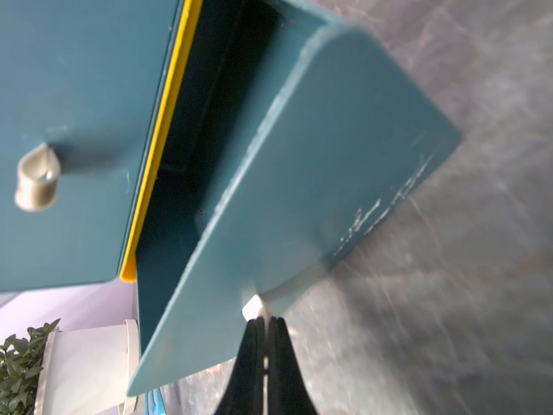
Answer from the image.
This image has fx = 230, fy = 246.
Is it the spot at (x=348, y=365) or the spot at (x=525, y=166) that's farther from the camera?
the spot at (x=348, y=365)
Is the spot at (x=294, y=343) or is the spot at (x=518, y=319) the farther one from the camera?
the spot at (x=294, y=343)
How far apart are the spot at (x=272, y=374) and the spot at (x=433, y=269) in real space, point to point? (Unit: millimeters)
60 millimeters
I need to know if the spot at (x=433, y=269) is closer than 55 millimeters to the camera. Write 1 for yes and 0 for no.
0
What distance separates the spot at (x=272, y=374) from the camera? (Unit: millimeters)
67 millimeters
